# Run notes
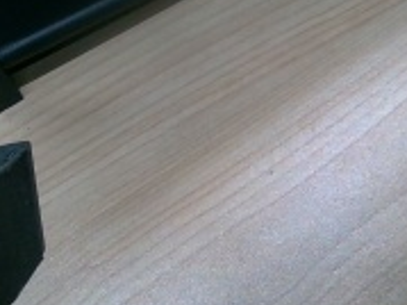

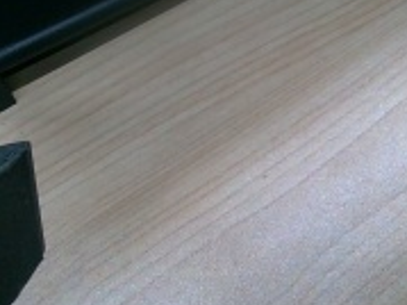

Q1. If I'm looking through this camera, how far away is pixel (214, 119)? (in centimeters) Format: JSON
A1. {"answer_cm": 13.6}

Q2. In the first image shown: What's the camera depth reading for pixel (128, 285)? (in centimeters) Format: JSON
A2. {"answer_cm": 11.2}

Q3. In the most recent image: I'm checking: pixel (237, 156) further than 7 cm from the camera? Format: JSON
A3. {"answer": true}

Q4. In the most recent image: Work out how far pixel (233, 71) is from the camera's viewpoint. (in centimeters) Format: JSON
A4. {"answer_cm": 14.5}

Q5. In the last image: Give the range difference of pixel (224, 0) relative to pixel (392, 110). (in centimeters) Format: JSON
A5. {"answer_cm": 3.3}

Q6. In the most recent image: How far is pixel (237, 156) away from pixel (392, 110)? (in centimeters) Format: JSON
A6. {"answer_cm": 4.4}

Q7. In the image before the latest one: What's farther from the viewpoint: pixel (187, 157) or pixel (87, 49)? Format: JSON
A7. {"answer": "pixel (87, 49)"}

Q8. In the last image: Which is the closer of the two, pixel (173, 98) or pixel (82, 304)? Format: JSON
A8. {"answer": "pixel (82, 304)"}

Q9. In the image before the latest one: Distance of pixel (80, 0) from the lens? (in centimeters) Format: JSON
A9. {"answer_cm": 15.3}

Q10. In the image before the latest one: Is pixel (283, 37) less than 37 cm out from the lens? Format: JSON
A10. {"answer": true}

